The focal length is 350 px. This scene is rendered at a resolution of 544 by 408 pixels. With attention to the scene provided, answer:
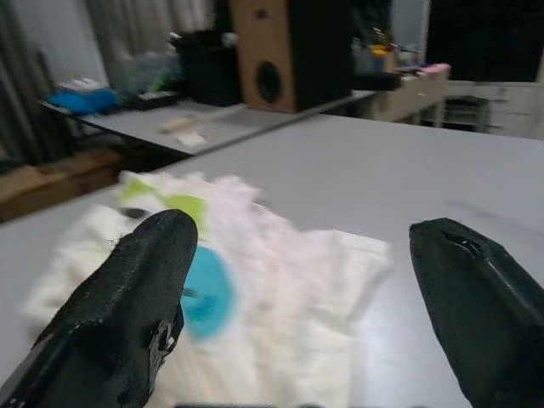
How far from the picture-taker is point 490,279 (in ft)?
0.222

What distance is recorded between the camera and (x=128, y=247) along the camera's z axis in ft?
0.243

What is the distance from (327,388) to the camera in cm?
22.0

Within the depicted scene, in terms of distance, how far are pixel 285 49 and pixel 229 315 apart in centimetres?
78.8

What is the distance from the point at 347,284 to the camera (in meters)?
0.305

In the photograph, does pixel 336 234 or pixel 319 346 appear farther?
pixel 336 234

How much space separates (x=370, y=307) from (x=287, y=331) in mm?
83

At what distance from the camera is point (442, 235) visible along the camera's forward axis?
0.084 meters

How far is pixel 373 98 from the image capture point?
1.120m

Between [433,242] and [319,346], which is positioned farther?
[319,346]

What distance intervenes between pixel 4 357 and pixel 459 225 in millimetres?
365

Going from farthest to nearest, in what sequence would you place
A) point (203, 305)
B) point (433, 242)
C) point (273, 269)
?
point (273, 269) → point (203, 305) → point (433, 242)

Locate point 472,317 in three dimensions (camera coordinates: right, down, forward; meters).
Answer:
(0.042, 0.023, 0.072)

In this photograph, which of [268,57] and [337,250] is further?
[268,57]

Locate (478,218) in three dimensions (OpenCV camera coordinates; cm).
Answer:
(24.1, 1.3, 40.3)

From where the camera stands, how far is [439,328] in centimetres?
8.7

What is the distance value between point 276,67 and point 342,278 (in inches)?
29.30

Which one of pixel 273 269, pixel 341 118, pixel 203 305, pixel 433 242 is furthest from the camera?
pixel 341 118

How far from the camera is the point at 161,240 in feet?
0.260

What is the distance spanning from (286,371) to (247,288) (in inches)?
2.87

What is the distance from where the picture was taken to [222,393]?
0.205 metres

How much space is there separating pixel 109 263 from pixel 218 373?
171mm

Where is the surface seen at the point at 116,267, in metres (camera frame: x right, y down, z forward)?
(-0.031, 0.012, 0.068)
